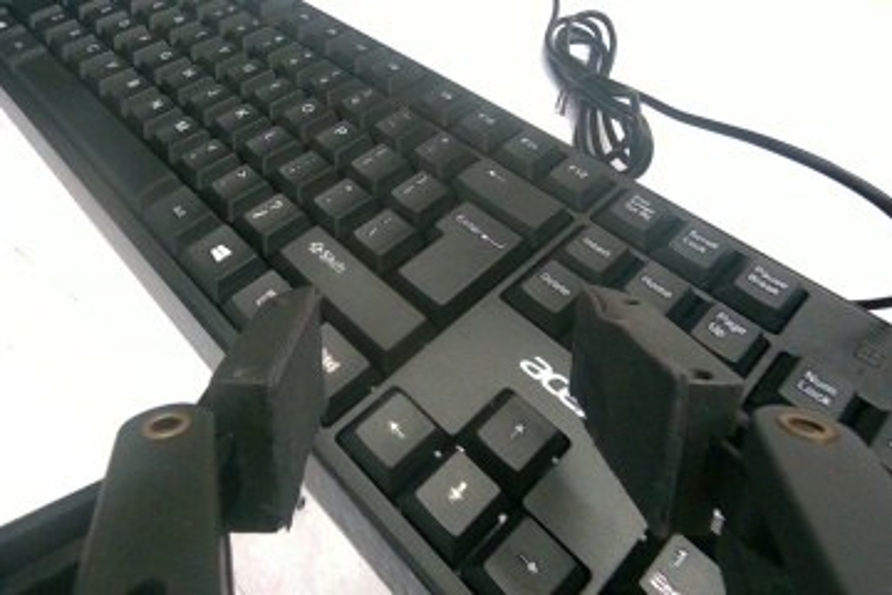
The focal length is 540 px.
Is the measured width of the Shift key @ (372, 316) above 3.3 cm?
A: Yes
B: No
B
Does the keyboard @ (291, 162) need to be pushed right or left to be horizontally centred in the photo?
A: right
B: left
A
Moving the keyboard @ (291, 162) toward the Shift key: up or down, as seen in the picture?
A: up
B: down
B
